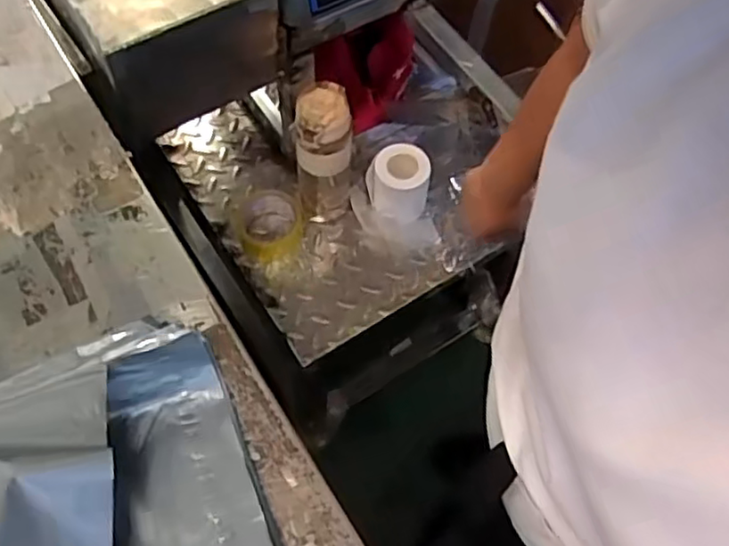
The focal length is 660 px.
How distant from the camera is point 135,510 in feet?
1.69

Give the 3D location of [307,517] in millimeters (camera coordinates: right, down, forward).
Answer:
(-45, 194, 528)

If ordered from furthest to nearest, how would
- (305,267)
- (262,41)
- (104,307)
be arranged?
(305,267), (262,41), (104,307)

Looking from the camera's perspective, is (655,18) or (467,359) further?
(467,359)

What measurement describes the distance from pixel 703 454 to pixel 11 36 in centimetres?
77.4

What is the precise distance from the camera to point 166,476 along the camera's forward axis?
1.743 ft

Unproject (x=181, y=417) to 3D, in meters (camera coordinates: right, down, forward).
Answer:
(-0.153, 0.121, 0.553)

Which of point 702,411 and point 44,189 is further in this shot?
point 44,189

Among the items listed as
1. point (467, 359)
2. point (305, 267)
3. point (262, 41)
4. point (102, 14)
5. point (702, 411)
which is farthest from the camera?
point (467, 359)

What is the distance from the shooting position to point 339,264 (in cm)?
94.7

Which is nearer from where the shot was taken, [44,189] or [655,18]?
[655,18]

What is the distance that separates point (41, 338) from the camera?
22.55 inches

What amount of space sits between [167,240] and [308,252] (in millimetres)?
335

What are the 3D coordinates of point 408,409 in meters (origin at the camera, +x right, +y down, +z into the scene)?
(0.094, 0.293, 1.435)

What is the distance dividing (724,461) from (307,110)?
2.096 ft

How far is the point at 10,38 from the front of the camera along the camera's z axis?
716 mm

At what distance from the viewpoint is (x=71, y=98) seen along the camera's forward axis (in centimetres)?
68.9

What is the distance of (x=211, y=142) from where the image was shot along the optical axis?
1024mm

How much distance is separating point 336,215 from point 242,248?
143 mm

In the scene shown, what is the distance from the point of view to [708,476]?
0.774 feet

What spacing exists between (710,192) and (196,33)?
0.59 m

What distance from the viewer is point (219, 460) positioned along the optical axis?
1.775 ft

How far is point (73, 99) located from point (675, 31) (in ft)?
2.04
